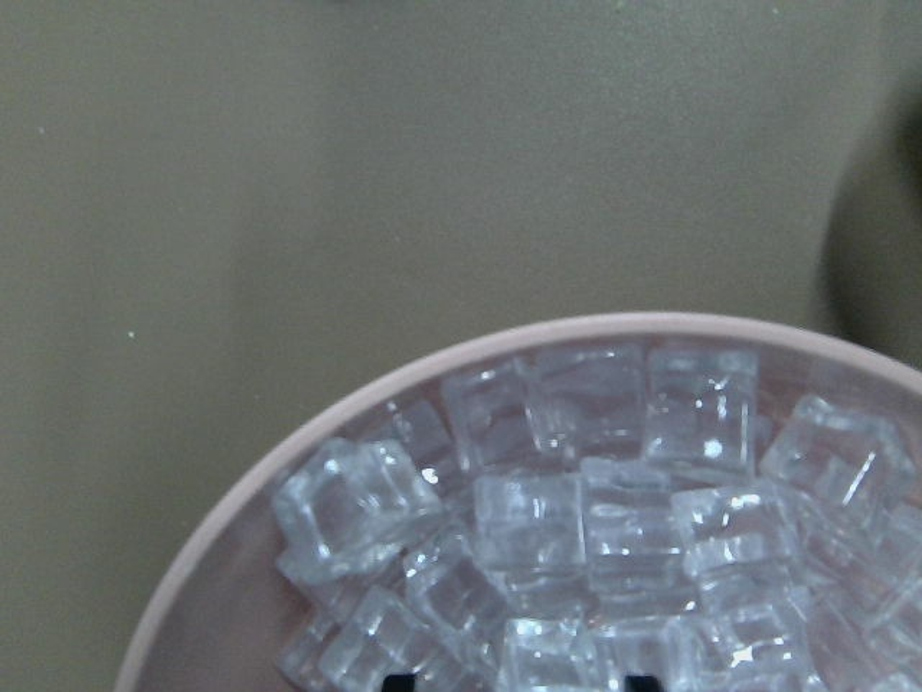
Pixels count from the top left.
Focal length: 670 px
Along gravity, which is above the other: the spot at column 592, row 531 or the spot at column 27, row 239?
the spot at column 592, row 531

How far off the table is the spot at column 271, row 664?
~6.4cm

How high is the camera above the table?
~21.0cm

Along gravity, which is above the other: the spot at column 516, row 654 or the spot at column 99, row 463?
the spot at column 516, row 654

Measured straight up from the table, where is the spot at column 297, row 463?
~6.9cm

